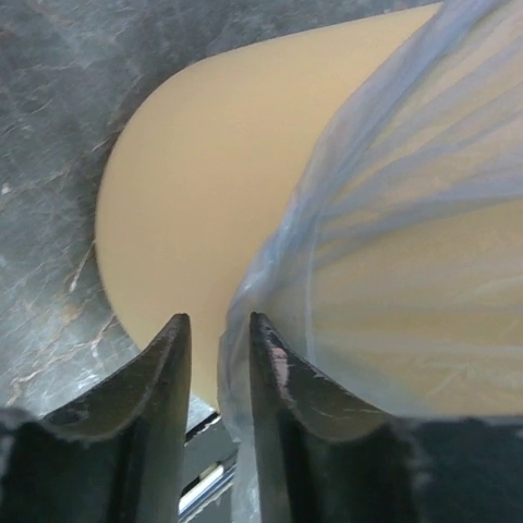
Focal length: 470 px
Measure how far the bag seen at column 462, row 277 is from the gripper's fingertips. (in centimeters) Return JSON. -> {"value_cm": 7.1}
